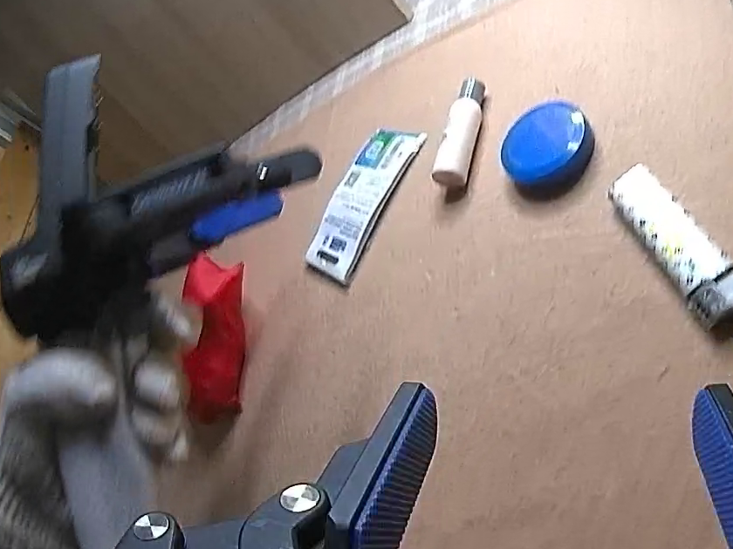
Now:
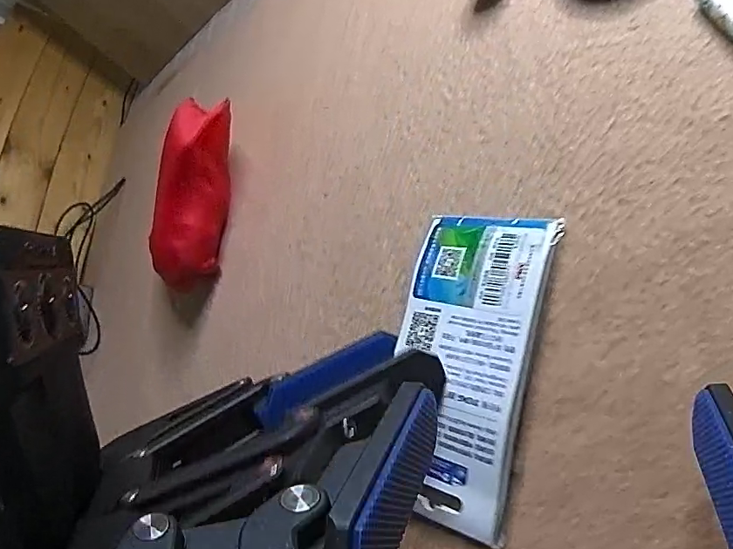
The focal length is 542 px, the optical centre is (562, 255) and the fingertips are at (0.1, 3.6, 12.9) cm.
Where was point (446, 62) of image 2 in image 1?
[424, 247]
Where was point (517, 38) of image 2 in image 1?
[479, 231]
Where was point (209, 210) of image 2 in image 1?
[230, 356]
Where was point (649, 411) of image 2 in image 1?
[586, 519]
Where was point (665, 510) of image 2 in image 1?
out of view
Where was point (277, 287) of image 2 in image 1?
[294, 425]
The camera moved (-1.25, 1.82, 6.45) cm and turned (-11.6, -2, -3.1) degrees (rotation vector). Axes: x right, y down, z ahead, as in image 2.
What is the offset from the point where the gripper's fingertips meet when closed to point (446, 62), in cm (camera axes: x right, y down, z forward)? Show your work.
Match in image 1: (424, 247)
Lens distortion: too large to triangulate
Depth ≈ 22.8 cm
Right of the camera ≈ -5.2 cm
Down from the camera ≈ -8.7 cm
From the fingertips = (right, down, depth) - fingertips = (-5.2, -8.7, 22.8) - (0.1, 3.6, 12.9) = (-5.3, -12.3, 9.9) cm
Between the fingers? no
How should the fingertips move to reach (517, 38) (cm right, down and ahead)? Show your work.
Match in image 1: (479, 231)
Lens distortion: too large to triangulate
Depth ≈ 21.1 cm
Right of the camera ≈ -1.9 cm
Down from the camera ≈ -9.0 cm
From the fingertips = (right, down, depth) - fingertips = (-1.9, -9.0, 21.1) - (0.1, 3.6, 12.9) = (-2.0, -12.6, 8.2) cm
Between the fingers? no
